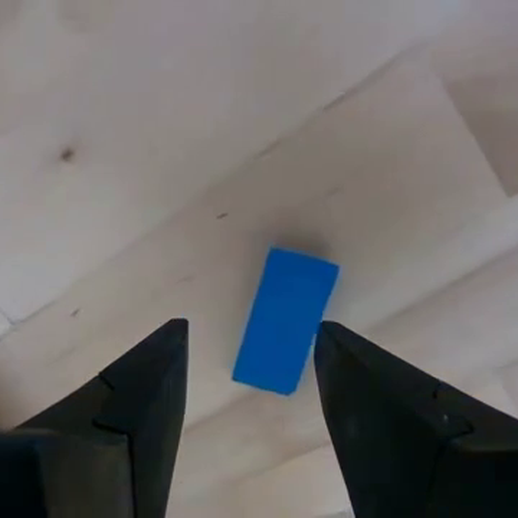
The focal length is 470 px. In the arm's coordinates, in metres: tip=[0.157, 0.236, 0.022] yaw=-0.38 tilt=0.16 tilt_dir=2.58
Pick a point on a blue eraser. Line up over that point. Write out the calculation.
Blue eraser: pixel (298, 278)
Spot straight below the gripper: (259, 306)
Offset right in the image ~ 0.010 m
Offset up in the image ~ 0.009 m
Image right, in the arm's axes = (cos(yaw), sin(yaw)) = (cos(-0.38), sin(-0.38)) = (0.929, -0.371)
Image up, in the arm's axes = (-sin(yaw), cos(yaw)) = (0.371, 0.929)
Move = offset right * image right + offset up * image up = 0.010 * (0.929, -0.371) + 0.009 * (0.371, 0.929) = (0.013, 0.005) m
New position = tip + move = (0.157, 0.236) + (0.013, 0.005) = (0.170, 0.241) m
Length of the move = sqrt(0.013**2 + 0.005**2) = 0.014 m
Lined up to begin with (within 0.02 m)? 0.014 < 0.02, so yes
